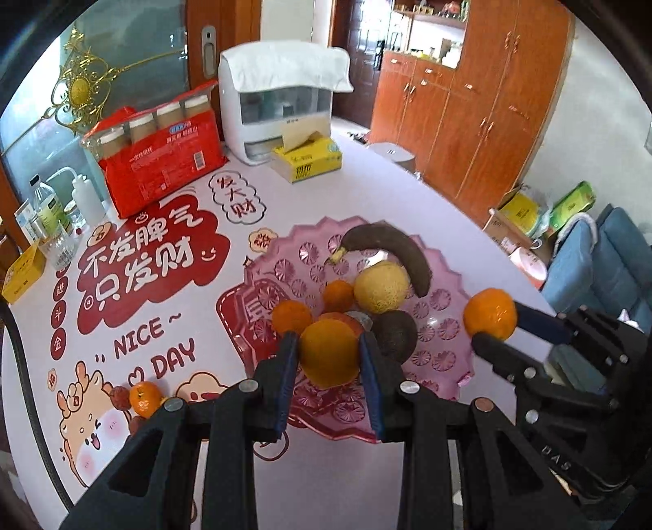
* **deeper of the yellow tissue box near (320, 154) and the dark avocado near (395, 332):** The yellow tissue box
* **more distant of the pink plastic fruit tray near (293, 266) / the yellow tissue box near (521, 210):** The yellow tissue box
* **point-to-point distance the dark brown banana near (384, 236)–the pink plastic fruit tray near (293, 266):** 5 inches
